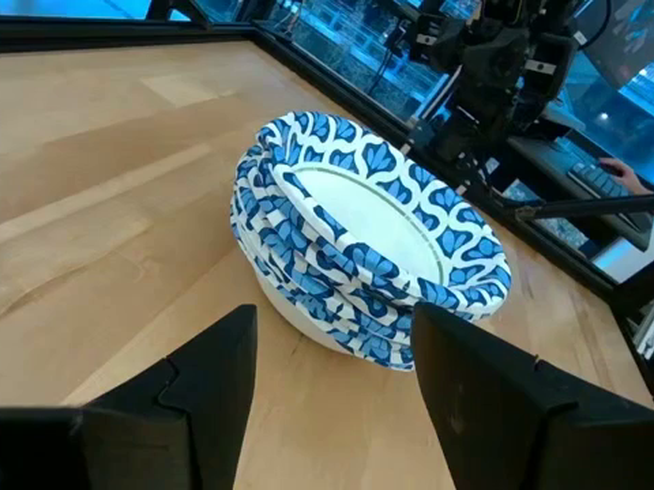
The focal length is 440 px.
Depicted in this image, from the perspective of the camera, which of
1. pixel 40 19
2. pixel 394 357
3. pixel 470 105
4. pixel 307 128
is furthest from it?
pixel 470 105

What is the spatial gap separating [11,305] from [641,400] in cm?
63.6

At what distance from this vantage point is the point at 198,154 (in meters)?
0.380

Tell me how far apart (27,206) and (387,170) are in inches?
9.92

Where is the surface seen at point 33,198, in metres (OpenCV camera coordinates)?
(-0.178, -0.029, 0.251)

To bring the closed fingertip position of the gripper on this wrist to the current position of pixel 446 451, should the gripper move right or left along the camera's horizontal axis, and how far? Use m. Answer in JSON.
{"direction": "right", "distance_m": 0.022}

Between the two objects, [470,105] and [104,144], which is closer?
[104,144]

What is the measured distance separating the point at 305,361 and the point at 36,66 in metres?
0.322

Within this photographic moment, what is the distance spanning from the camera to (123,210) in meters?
0.288

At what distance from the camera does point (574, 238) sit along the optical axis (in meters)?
0.907

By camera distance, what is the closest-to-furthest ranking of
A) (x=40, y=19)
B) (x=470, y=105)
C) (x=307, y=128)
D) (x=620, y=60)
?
(x=307, y=128)
(x=40, y=19)
(x=470, y=105)
(x=620, y=60)

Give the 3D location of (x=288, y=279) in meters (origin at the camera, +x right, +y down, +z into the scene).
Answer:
(-0.021, 0.019, 0.236)

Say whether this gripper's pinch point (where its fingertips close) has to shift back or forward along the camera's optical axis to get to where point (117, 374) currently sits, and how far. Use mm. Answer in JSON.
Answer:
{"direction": "forward", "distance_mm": 95}

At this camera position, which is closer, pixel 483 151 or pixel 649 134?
pixel 483 151

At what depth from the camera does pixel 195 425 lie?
6.0 centimetres

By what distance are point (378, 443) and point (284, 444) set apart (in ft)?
0.217

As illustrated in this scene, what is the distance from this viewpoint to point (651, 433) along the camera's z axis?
4.3cm

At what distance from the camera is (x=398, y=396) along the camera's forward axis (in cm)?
30.8

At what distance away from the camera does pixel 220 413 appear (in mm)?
72

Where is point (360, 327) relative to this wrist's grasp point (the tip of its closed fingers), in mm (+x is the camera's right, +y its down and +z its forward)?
(17, 23, 125)

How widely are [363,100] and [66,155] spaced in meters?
0.542

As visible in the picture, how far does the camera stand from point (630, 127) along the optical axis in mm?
3222

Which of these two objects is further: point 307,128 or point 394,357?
point 307,128

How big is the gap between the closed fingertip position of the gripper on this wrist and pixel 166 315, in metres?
0.167

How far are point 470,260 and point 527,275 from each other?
365 millimetres

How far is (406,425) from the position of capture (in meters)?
0.293

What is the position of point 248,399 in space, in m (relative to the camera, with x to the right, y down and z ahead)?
(-0.017, 0.033, 0.094)
